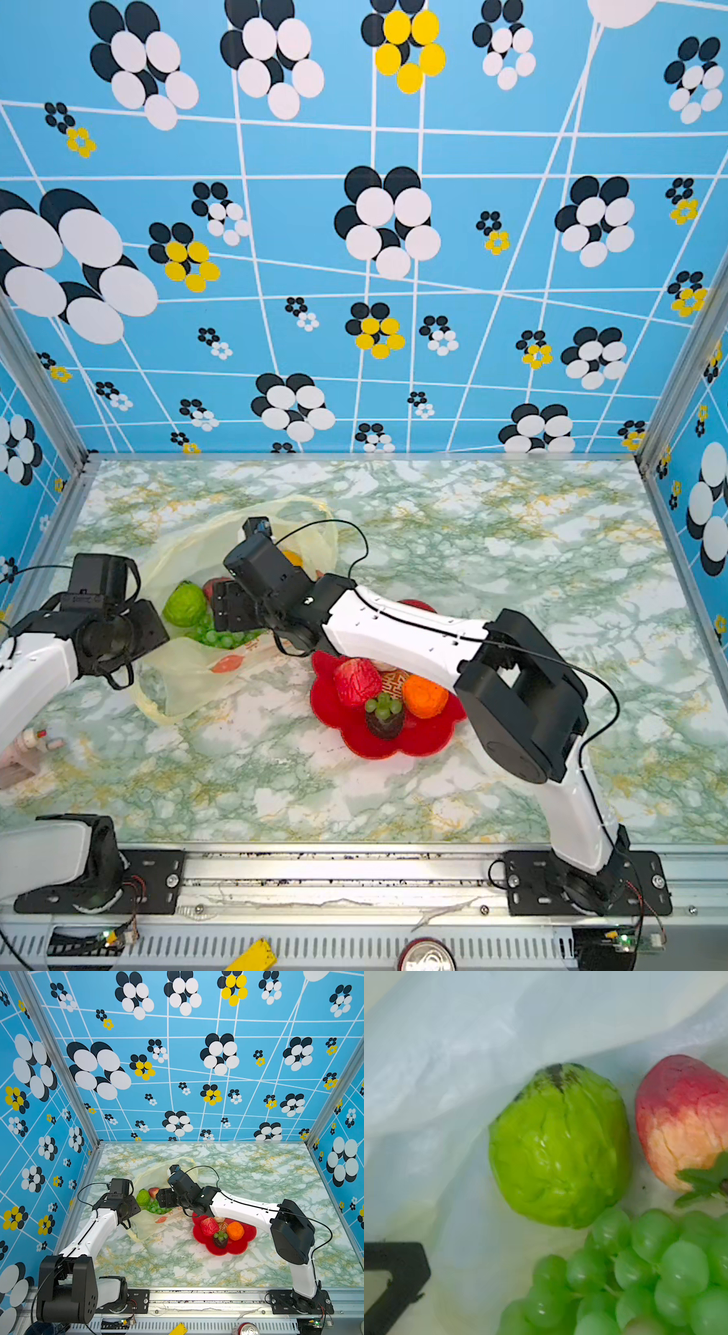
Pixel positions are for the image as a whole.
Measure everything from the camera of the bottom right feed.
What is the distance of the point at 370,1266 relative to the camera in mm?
196

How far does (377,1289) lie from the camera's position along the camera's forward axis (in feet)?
0.684

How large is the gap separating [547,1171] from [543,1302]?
0.053 metres

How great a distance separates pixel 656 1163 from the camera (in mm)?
204

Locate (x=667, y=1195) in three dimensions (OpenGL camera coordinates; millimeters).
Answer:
(61, -19, -232)

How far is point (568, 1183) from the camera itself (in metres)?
0.214

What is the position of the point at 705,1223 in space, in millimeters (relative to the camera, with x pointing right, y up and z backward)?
(67, -27, -191)

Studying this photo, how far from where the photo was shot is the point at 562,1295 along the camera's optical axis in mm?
215

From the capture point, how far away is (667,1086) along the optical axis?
20.0 centimetres

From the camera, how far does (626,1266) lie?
0.198m

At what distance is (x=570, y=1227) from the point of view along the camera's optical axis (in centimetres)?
23.4

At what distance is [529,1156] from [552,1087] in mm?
30

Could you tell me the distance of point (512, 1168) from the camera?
0.712 feet

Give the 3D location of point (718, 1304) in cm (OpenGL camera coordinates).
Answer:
(6.2, -5.0, -16.5)
